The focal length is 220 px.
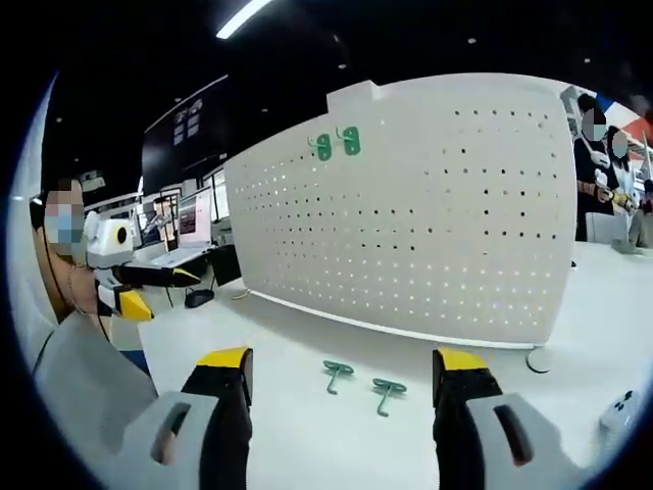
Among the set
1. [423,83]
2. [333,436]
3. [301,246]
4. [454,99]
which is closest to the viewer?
[333,436]

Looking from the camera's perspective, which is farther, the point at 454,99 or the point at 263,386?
the point at 263,386

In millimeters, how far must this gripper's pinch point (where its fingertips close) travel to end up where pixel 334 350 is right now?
223

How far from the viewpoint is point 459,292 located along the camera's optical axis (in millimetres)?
267

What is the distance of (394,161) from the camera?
0.881ft

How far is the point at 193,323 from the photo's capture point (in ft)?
1.378

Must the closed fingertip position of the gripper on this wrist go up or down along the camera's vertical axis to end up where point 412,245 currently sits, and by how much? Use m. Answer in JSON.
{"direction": "up", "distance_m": 0.062}

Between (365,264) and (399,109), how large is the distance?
240 mm

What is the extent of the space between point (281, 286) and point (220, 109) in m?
0.652

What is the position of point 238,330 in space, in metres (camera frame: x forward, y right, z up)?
(0.394, -0.209, -0.166)

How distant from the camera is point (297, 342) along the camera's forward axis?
1.150 feet

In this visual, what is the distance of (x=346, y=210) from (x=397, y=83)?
301.1 cm

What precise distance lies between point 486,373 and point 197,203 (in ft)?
3.275

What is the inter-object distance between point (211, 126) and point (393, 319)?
0.813 metres

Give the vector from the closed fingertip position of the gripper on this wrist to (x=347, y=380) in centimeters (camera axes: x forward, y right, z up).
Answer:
(12.8, 0.1, -12.1)

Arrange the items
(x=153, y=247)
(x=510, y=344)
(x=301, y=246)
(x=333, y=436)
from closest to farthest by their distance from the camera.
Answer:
(x=333, y=436) → (x=510, y=344) → (x=301, y=246) → (x=153, y=247)

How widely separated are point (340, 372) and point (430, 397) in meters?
0.130

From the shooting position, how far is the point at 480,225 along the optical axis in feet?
0.753

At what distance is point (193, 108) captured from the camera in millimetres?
562

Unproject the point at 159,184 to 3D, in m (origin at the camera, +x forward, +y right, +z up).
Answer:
(0.674, -0.789, 0.292)

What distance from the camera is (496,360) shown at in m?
0.221

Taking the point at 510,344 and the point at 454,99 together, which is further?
the point at 510,344

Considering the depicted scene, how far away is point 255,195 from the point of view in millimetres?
447

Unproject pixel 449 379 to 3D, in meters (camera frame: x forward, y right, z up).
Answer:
(0.068, 0.045, -0.052)

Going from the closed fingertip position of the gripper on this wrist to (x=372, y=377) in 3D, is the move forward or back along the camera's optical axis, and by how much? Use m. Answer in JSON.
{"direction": "forward", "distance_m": 0.128}

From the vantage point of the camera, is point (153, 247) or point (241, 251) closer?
point (241, 251)

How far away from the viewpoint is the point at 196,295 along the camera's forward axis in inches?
20.42
